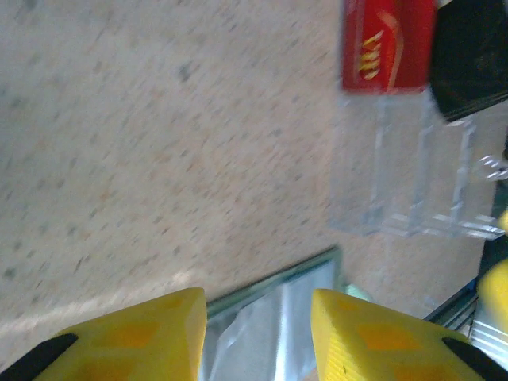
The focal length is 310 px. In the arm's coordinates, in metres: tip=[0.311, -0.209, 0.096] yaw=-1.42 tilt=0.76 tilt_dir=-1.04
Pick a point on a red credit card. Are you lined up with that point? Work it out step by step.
Red credit card: pixel (389, 33)
Going straight down, the gripper lands at: (146, 229)
Error right in the image: about 0.161 m
Error up in the image: about 0.112 m
Image right, in the arm's axes = (cos(yaw), sin(yaw)) = (cos(-1.42), sin(-1.42)) = (0.150, -0.989)
Image up, in the arm's axes = (-sin(yaw), cos(yaw)) = (0.989, 0.150)
Move = error right * image right + error up * image up = 0.161 * (0.150, -0.989) + 0.112 * (0.989, 0.150) = (0.135, -0.142) m
New position = tip + move = (0.311, -0.209) + (0.135, -0.142) = (0.446, -0.351) m
Distance to move = sqrt(0.135^2 + (-0.142)^2) = 0.196 m
Lined up (within 0.02 m)? 0.196 >= 0.02, so no
